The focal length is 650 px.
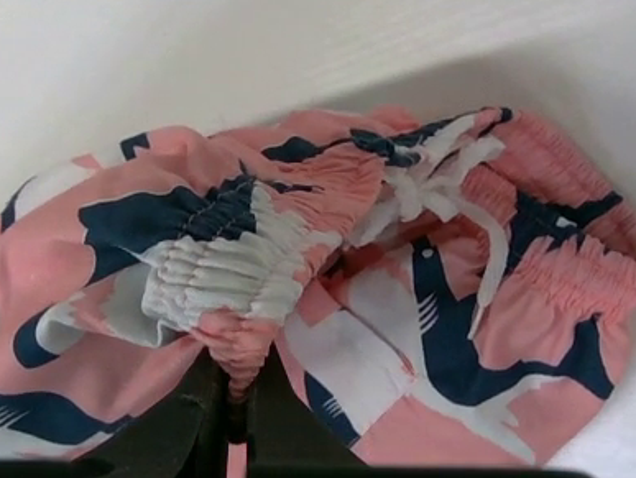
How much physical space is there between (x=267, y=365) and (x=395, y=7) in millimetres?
199

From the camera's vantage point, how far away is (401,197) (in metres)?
0.214

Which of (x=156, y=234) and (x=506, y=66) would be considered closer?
(x=156, y=234)

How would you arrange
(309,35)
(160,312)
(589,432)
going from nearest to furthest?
(160,312) < (589,432) < (309,35)

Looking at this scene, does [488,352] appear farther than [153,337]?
Yes

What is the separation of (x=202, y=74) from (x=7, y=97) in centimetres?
19.3

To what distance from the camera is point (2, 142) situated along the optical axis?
1.512 feet

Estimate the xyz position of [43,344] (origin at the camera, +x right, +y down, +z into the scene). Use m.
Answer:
(-0.064, 0.025, 0.146)

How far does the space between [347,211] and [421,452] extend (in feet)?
0.427

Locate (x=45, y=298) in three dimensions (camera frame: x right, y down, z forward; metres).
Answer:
(-0.065, 0.014, 0.147)

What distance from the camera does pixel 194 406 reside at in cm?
9.7

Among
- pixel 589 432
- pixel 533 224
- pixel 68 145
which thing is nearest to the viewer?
pixel 533 224

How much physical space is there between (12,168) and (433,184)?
14.07 inches

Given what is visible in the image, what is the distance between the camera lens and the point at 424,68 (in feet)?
0.892

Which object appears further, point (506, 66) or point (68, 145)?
point (68, 145)

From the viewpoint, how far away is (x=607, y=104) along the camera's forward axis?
0.237 meters

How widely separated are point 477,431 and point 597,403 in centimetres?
4.5

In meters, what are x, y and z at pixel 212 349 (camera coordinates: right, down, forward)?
(-0.021, 0.022, 0.125)

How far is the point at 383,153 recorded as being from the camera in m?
0.207

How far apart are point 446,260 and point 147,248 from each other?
13.6 cm

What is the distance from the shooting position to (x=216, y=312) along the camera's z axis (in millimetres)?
128

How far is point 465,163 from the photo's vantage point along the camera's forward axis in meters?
0.227

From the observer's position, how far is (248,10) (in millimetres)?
315
